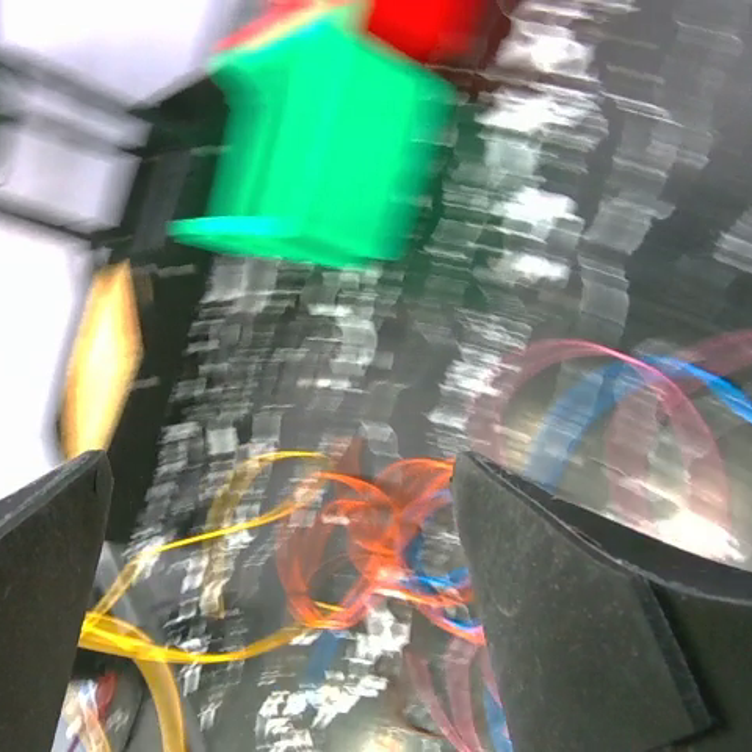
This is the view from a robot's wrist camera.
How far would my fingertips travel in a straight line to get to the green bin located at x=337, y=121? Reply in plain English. Around 21.6cm to the green bin located at x=337, y=121.
